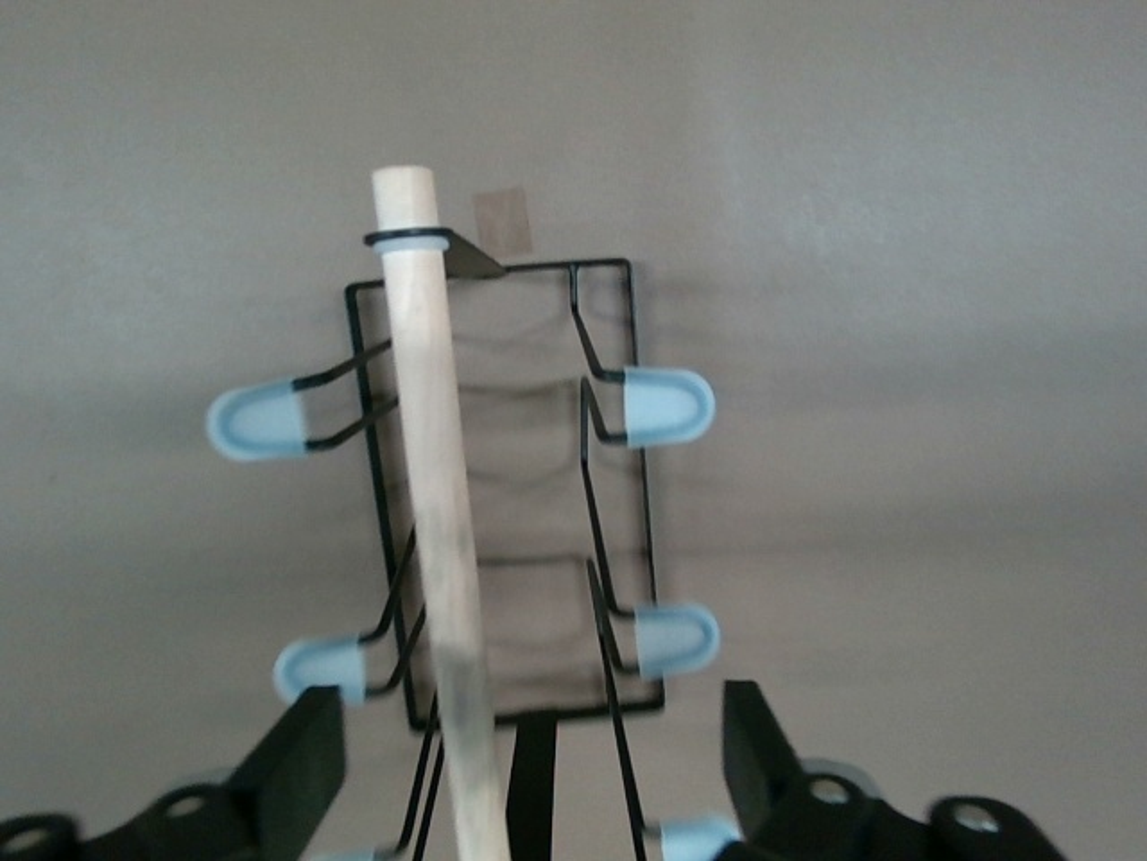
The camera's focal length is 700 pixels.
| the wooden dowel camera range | 154 mm |
